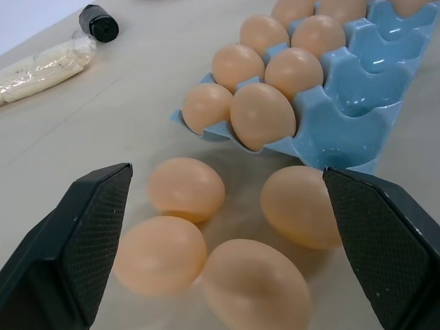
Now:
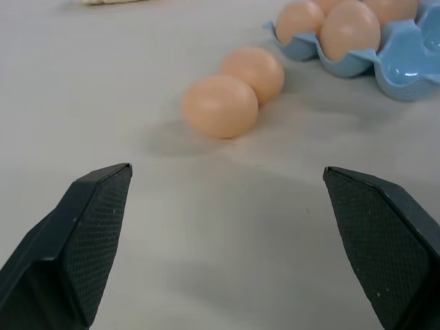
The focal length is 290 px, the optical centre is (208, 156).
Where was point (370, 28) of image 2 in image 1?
[281, 109]
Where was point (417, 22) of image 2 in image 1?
[325, 86]
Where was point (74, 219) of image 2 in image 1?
on the gripper
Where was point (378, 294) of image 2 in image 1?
on the gripper
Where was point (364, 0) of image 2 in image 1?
[266, 68]
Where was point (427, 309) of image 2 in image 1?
on the gripper
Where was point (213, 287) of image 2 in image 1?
out of view
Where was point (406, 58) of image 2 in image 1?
[326, 132]
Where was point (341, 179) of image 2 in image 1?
on the gripper
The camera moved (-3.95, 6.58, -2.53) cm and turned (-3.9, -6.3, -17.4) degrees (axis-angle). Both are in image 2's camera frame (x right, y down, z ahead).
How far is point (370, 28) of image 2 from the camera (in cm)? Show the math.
Match in image 1: (281, 109)
Lens distortion: small
Corrected for the turn = (281, 109) rotated by (3.9, 6.3, 17.4) degrees = (331, 117)
Shift in y = 117 − 28 = 89 px
Pixels from centre = 117 − 156 = -39 px
Depth = (focal length × move down − pixels from centre × move ahead) ÷ shift = (290 × 6.58 − (-39) × (-2.53)) ÷ 89 = (1908.2 − 98.67) ÷ 89 = 1809.53 ÷ 89 = 20.3 cm
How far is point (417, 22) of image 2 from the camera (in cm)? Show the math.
Match in image 1: (325, 86)
Lens distortion: too large to triangulate
Depth by eye ≈ 20.3 cm
